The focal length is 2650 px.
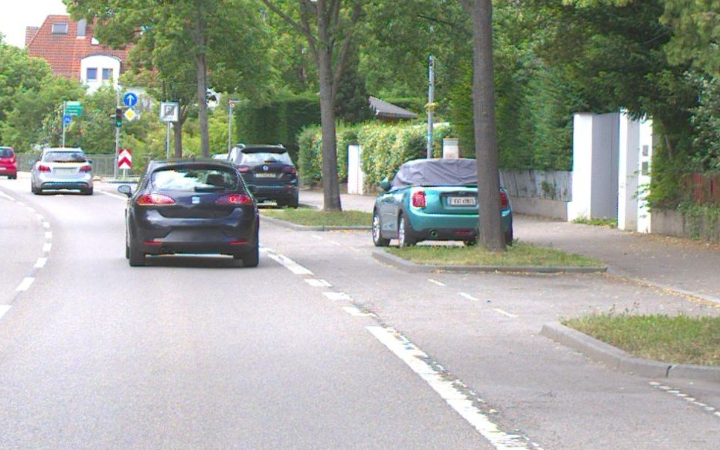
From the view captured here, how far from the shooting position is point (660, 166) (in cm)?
4653

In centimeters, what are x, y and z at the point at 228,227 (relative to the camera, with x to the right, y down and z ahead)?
(-168, 4, 3390)

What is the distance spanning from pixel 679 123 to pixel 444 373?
87.4 feet

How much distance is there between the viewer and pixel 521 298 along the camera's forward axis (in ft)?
91.4

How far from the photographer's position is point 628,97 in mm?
42849

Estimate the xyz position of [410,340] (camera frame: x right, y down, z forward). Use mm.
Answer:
(410, 935, 21627)

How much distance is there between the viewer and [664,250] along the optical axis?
127ft

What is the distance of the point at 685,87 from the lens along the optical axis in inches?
1645

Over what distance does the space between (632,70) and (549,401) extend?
27.2 metres

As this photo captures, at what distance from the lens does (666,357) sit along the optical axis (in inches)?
742

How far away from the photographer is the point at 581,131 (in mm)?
51019

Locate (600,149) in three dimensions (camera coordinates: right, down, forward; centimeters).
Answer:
(456, -142, 5046)

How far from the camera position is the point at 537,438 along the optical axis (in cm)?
1451

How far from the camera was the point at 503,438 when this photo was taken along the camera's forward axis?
14344 mm
